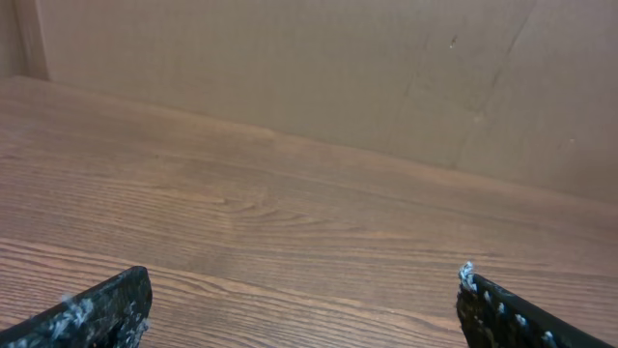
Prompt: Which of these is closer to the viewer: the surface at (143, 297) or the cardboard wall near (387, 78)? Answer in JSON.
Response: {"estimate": "surface at (143, 297)"}

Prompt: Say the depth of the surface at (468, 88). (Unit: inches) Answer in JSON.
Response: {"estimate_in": 22.6}

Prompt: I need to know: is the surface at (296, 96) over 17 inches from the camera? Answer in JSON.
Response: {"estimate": true}

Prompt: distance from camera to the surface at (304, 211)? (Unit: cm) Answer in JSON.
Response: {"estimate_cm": 41.6}

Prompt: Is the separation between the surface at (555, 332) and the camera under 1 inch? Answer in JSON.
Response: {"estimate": false}

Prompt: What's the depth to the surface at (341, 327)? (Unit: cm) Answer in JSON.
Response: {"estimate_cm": 27.9}

